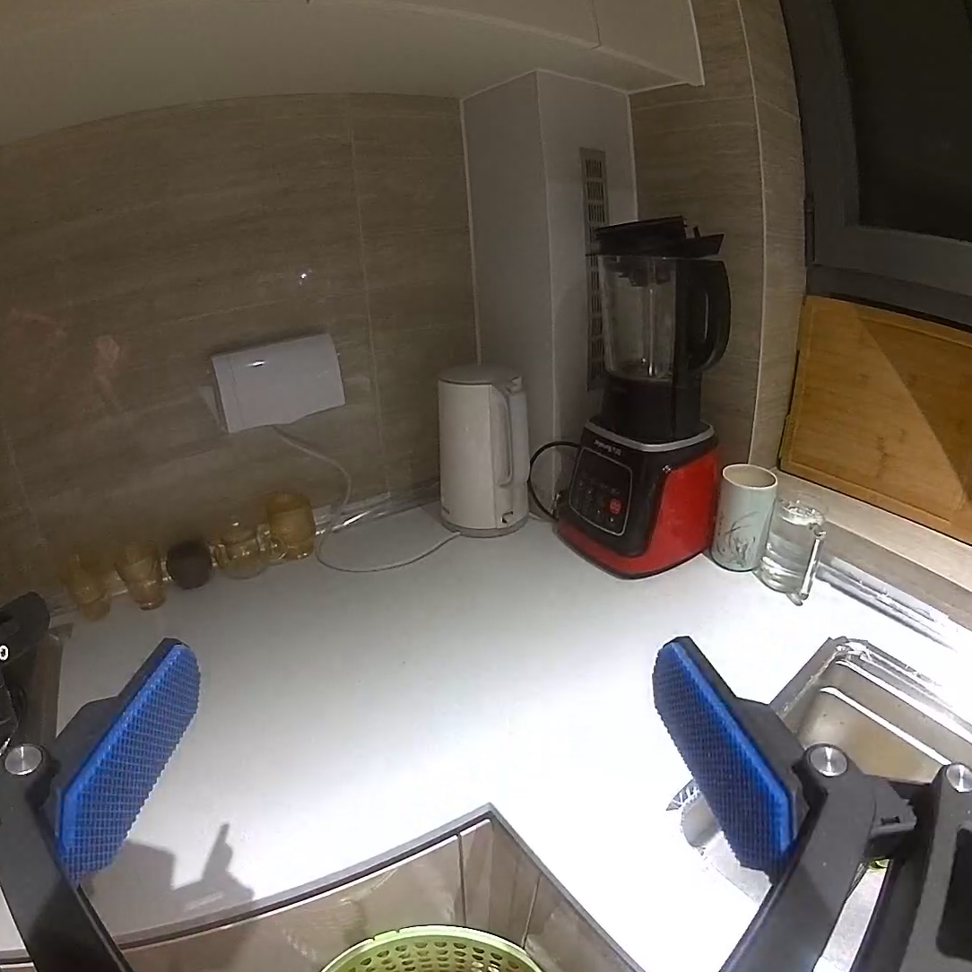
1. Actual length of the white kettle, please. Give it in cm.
~26.5 cm
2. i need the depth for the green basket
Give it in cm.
~45.1 cm
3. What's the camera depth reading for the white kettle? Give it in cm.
~79.0 cm
